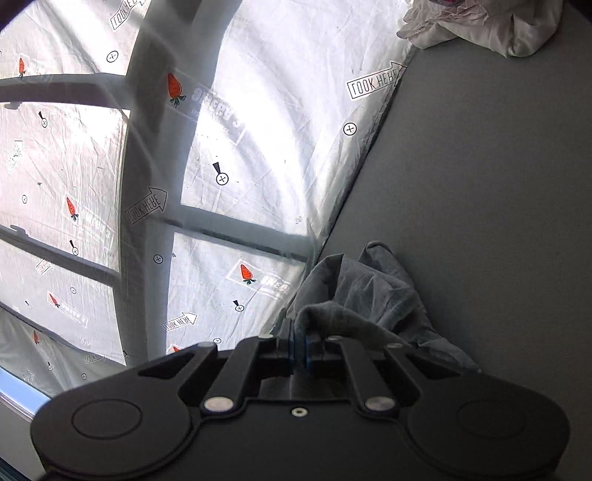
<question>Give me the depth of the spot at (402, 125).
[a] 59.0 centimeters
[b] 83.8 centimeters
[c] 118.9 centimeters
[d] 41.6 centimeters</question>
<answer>[d] 41.6 centimeters</answer>
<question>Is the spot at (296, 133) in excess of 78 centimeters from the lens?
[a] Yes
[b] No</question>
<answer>[b] No</answer>
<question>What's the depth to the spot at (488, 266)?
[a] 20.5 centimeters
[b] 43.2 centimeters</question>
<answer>[a] 20.5 centimeters</answer>
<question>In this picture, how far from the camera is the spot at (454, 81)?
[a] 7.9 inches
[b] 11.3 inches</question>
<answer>[b] 11.3 inches</answer>
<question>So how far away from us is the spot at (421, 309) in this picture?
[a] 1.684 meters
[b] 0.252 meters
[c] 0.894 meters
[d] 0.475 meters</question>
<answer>[b] 0.252 meters</answer>
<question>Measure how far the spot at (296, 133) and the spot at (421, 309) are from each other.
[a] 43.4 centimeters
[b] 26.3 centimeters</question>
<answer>[a] 43.4 centimeters</answer>
